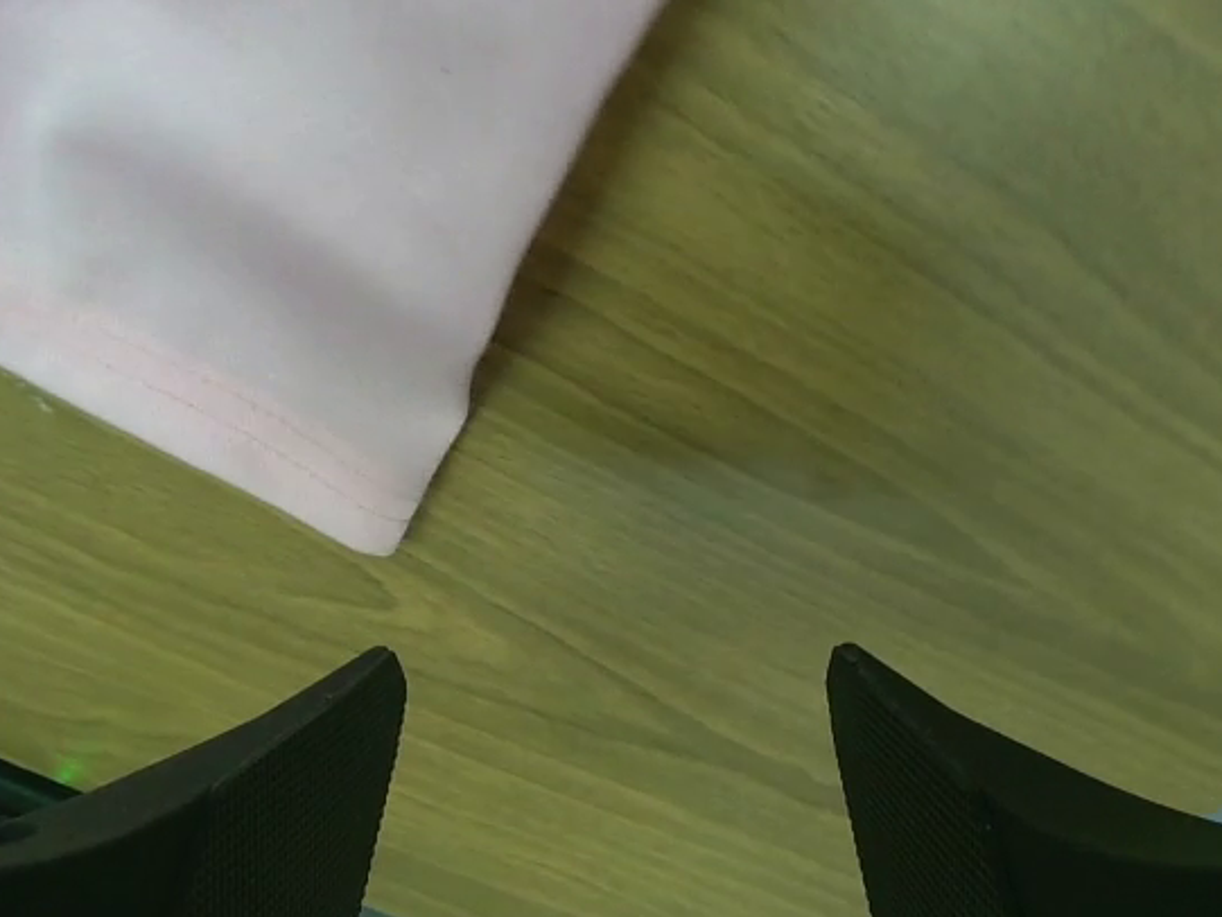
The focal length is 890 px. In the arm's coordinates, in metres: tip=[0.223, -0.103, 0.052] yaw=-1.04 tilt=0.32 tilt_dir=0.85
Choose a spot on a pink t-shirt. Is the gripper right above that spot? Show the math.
Pink t-shirt: at (236, 224)
Going straight down, the gripper lands at: (636, 534)
Gap right in the image ≈ -0.070 m
Gap up in the image ≈ 0.062 m
Image right, in the arm's axes = (cos(yaw), sin(yaw)) = (cos(-1.04), sin(-1.04)) = (0.506, -0.862)
Image up, in the arm's axes = (-sin(yaw), cos(yaw)) = (0.862, 0.506)
Move = gap right · image right + gap up · image up = -0.070 · (0.506, -0.862) + 0.062 · (0.862, 0.506) = (0.018, 0.092) m
New position = tip + move = (0.223, -0.103) + (0.018, 0.092) = (0.241, -0.011) m
Distance to move = √(0.018² + 0.092²) = 0.094 m
Lined up (within 0.02 m)? 0.094 ≥ 0.02, so no
